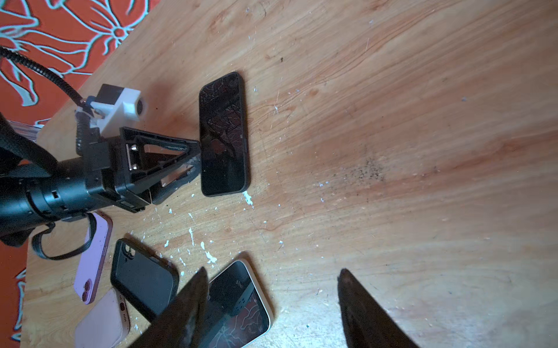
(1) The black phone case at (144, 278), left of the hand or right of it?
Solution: Left, that's it.
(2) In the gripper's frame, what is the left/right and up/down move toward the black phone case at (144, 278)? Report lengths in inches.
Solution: You'd move 7.6 in to the left and 7.3 in down.
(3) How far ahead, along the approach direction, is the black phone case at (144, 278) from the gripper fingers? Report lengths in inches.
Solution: Close to 5.3 in.
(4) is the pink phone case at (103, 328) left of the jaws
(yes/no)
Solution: Yes.
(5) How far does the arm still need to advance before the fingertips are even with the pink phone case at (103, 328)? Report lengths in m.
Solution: 0.114 m or so.
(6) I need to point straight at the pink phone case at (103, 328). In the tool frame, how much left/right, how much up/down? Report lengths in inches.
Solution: In gripper coordinates, pointing the fingers straight at the pink phone case at (103, 328) calls for a shift of 10.7 in to the left and 10.7 in down.
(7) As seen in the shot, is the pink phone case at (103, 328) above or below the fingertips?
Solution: In the shot, the pink phone case at (103, 328) is below the fingertips.
